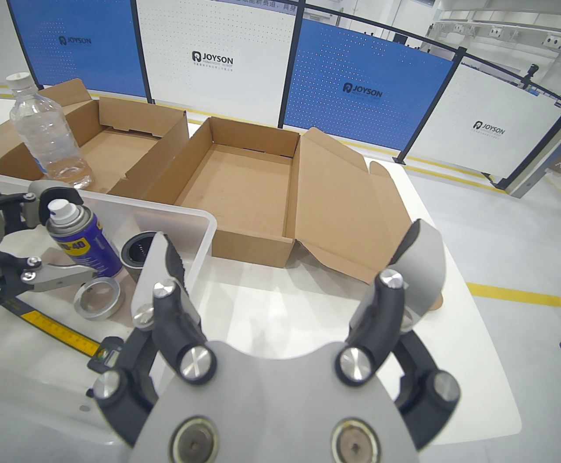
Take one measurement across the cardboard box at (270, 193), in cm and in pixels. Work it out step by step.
Actual size ~ 52.8 cm
Edges: (131, 169), (409, 217)
Size in pixels = sqrt((409 - 131)**2 + (217 - 169)**2) = 282 px
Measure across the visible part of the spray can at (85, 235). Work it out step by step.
Actual size ~ 4.4 cm
Edges: (65, 252), (100, 223)
Size in pixels = sqrt((100 - 65)**2 + (252 - 223)**2) = 45 px
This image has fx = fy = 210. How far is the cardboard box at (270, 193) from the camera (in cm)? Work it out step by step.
Depth = focal length * actual size / size in pixels = 210 * 52.8 / 282 = 39.3 cm
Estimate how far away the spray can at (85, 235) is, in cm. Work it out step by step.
Depth = focal length * actual size / size in pixels = 210 * 4.4 / 45 = 20.5 cm
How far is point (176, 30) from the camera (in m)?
1.797
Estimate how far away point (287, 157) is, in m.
0.520
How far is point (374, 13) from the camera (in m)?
2.010
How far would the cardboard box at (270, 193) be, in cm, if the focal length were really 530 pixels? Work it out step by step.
Depth = focal length * actual size / size in pixels = 530 * 52.8 / 282 = 99.2 cm
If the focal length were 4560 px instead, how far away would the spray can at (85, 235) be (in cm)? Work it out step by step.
Depth = focal length * actual size / size in pixels = 4560 * 4.4 / 45 = 445.9 cm
